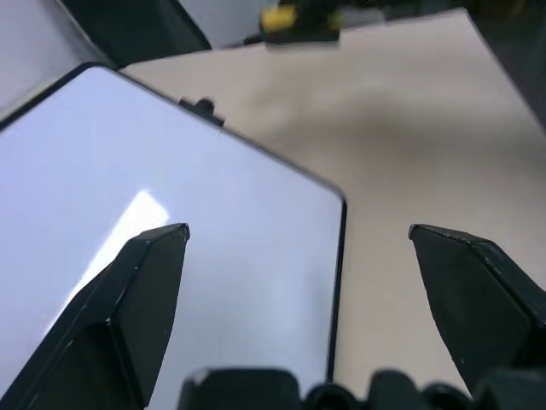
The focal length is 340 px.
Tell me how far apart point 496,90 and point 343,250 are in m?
0.248

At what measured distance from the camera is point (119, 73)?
0.746ft

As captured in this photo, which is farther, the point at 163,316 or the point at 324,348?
the point at 324,348

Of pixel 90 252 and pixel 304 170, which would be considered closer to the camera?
pixel 90 252

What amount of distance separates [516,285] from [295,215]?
0.558ft

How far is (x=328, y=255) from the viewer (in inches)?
8.64

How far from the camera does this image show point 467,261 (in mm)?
75

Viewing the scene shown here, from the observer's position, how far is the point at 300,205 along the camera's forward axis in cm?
23.9

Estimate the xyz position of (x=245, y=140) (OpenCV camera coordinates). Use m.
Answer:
(-0.021, -0.049, 0.252)

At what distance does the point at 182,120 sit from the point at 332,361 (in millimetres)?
178

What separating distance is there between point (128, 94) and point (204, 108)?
1.96 inches

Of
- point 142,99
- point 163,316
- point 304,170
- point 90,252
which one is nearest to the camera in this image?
point 163,316

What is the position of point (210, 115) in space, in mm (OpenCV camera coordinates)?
(-45, -64, 238)

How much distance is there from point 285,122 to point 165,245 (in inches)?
11.62

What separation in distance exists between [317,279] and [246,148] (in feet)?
0.354

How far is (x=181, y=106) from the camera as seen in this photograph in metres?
0.233

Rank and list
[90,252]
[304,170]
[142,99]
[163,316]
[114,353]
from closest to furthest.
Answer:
[114,353]
[163,316]
[90,252]
[142,99]
[304,170]

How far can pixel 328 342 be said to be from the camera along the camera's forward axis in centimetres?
18.1

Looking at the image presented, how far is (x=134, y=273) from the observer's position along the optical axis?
0.066 m

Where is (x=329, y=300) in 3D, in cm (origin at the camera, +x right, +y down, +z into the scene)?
(3.3, 5.5, 19.8)

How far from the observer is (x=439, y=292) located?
0.087 metres

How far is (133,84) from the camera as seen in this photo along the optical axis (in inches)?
8.90

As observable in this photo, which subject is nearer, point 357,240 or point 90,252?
point 90,252
